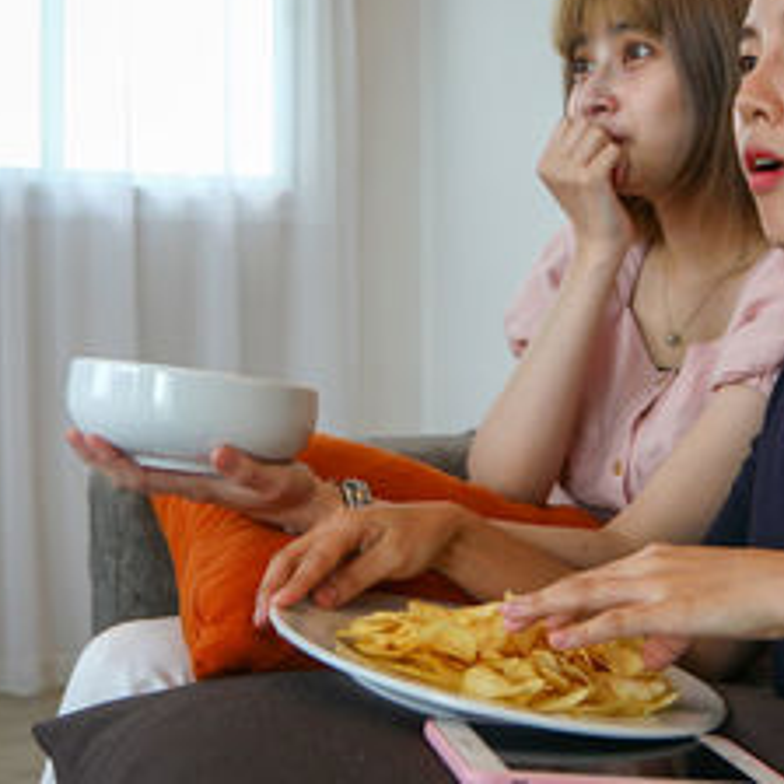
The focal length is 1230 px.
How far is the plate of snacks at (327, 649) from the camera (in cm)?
71.7
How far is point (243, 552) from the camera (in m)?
1.050
